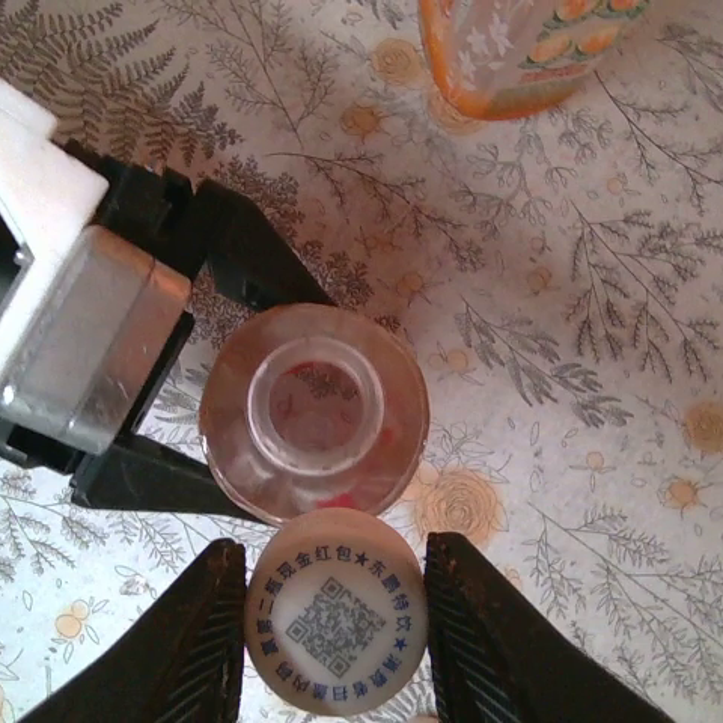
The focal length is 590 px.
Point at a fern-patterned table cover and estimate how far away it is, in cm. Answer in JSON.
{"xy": [585, 267], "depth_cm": 31.3}
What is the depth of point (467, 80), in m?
0.272
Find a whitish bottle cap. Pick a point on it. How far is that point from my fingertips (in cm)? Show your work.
Where the fingertips would meet: at (336, 563), depth ≈ 9.6 cm
Whitish bottle cap: at (338, 598), depth ≈ 8.8 cm
Ahead = object depth - fingertip depth = 8.8 - 9.6 = -0.8 cm
Right of the fingertips ≈ 0.0 cm
Down from the fingertips ≈ 0.3 cm
Straight-line distance = √(ahead² + right² + down²) = √((-0.8)² + 0.0² + 0.3²) = 0.9 cm
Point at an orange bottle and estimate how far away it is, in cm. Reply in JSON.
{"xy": [508, 59], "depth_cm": 24.3}
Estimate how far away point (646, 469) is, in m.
0.305
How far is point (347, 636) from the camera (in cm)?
8.8
